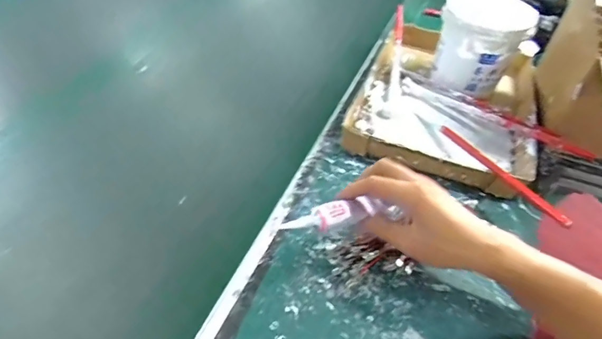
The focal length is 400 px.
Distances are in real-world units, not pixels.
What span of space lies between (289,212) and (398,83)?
0.959 ft

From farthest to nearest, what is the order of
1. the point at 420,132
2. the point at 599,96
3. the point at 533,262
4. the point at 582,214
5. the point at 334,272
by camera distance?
the point at 582,214 > the point at 420,132 > the point at 599,96 > the point at 334,272 > the point at 533,262

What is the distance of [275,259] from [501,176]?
0.274 meters

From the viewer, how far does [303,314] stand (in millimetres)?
386

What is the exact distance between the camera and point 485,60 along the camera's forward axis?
22.50 inches

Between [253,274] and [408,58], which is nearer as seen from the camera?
[253,274]

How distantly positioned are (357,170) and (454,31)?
0.835 feet

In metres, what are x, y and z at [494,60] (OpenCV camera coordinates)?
(0.273, -0.154, 0.567)

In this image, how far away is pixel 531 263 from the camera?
331mm

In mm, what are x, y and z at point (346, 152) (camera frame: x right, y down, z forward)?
(61, -22, 541)

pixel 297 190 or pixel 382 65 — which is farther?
pixel 382 65

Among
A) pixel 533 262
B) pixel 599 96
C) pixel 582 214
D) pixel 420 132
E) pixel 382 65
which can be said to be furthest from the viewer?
pixel 582 214

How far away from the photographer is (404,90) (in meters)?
0.625

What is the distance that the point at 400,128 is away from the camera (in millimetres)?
574

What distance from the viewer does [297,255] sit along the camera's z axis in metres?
0.431

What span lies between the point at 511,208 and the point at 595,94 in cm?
16.4

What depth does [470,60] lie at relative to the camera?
22.98 inches

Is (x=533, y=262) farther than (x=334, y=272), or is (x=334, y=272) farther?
(x=334, y=272)

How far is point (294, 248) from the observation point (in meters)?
0.435

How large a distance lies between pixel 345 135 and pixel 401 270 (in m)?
0.196

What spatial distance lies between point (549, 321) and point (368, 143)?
0.884 ft

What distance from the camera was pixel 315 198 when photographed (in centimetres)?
48.7

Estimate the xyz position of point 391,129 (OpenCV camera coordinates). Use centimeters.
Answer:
(12.9, -5.7, 57.5)
